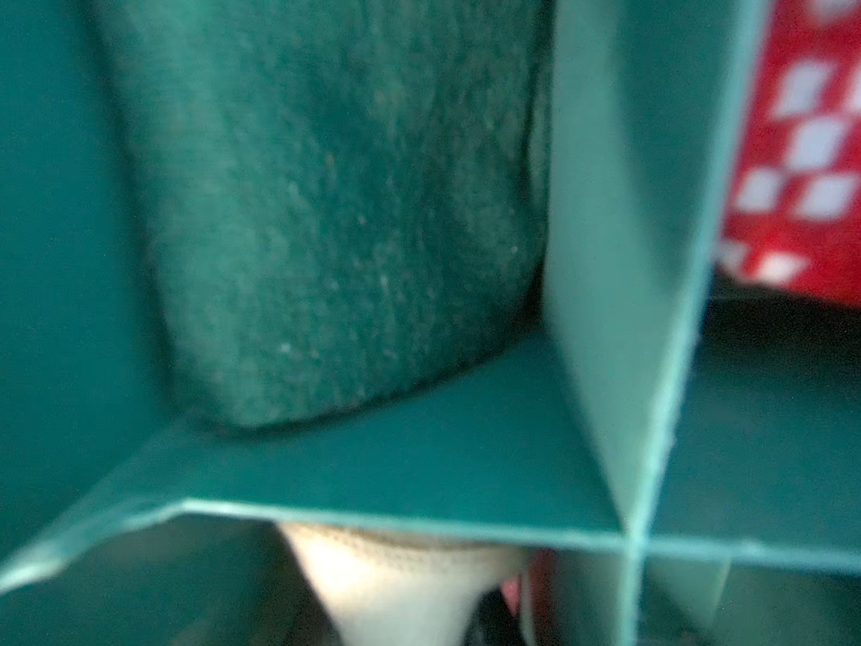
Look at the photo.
Determine whether the divider near (x=408, y=519) is within 3 centimeters of the end-effector fingertips. (Y/N)
=> N
Please say distance from gripper finger tip until the socks near (x=397, y=595).
=> 4.1 centimeters
